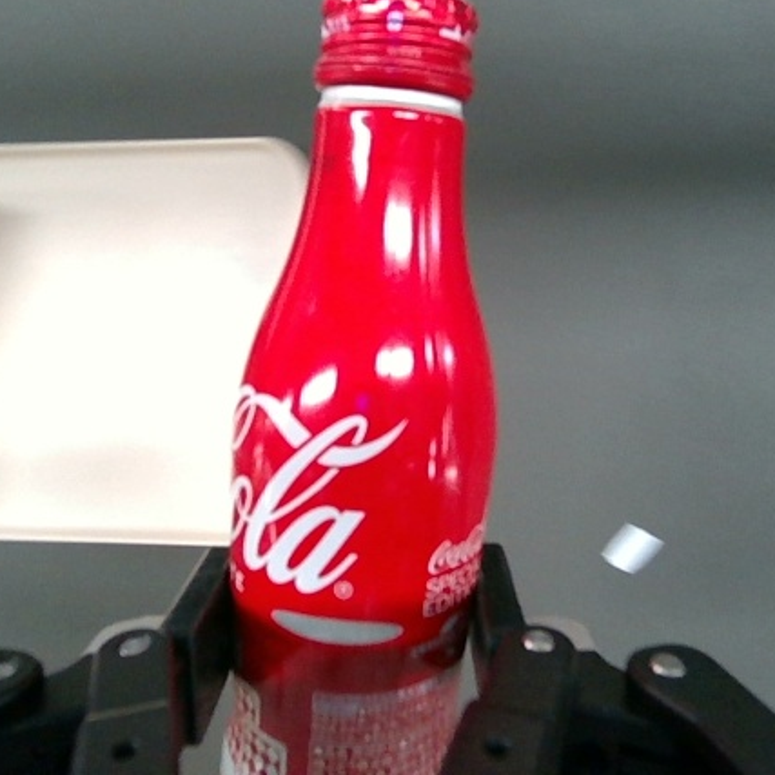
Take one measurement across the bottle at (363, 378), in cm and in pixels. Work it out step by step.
Actual span ≈ 4.4 cm
Edges: (245, 374), (492, 383)
Span in pixels = sqrt((492 - 245)^2 + (383 - 374)^2) = 247 px
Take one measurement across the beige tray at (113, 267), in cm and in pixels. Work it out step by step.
Actual span ≈ 25.9 cm
Edges: (53, 143), (60, 539)
Span in pixels = sqrt((60 - 53)^2 + (539 - 143)^2) = 396 px
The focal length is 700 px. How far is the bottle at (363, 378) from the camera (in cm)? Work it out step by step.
Depth = focal length * actual span / span in pixels = 700 * 4.4 / 247 = 12.5 cm
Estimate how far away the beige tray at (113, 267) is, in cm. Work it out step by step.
Depth = focal length * actual span / span in pixels = 700 * 25.9 / 396 = 45.8 cm
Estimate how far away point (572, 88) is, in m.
0.419
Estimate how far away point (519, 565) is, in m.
0.429
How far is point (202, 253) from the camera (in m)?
0.442
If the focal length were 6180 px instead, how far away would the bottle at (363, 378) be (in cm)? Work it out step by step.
Depth = focal length * actual span / span in pixels = 6180 * 4.4 / 247 = 110.1 cm
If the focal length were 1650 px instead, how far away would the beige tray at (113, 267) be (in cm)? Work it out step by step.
Depth = focal length * actual span / span in pixels = 1650 * 25.9 / 396 = 107.9 cm
